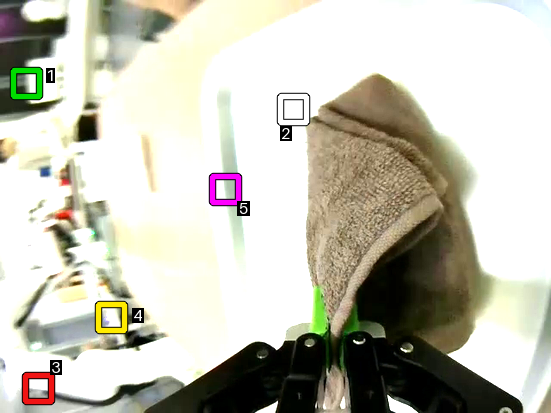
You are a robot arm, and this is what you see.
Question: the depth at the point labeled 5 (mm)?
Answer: 303 mm

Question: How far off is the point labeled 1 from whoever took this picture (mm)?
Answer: 4201 mm

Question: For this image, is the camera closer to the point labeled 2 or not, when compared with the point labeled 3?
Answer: Yes

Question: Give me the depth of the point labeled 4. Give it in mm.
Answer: 2151 mm

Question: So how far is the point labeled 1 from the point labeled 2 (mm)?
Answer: 6522 mm

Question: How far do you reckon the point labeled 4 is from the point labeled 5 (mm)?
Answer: 2351 mm

